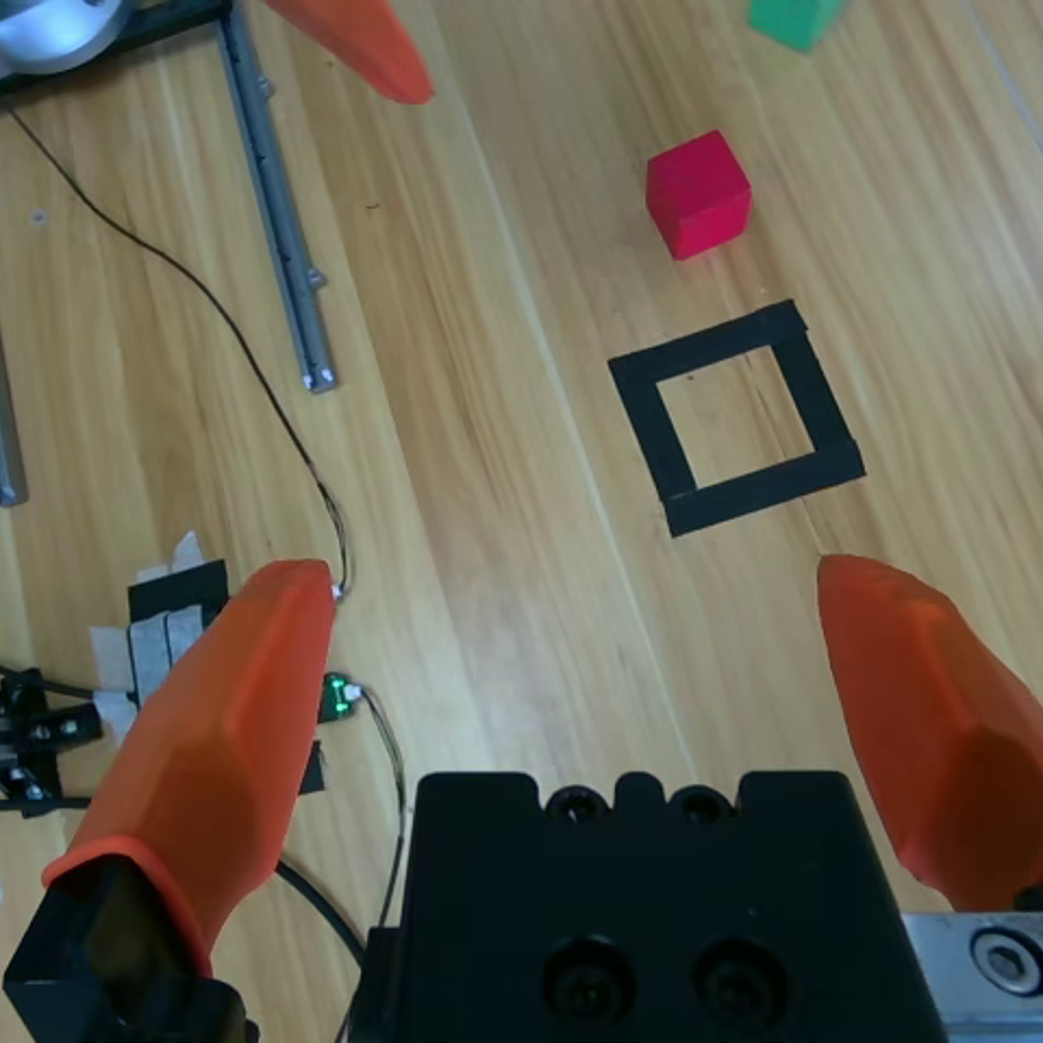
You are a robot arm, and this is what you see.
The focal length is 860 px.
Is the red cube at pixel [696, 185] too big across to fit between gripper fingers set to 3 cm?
Yes.
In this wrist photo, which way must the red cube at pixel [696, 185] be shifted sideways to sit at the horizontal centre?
Left.
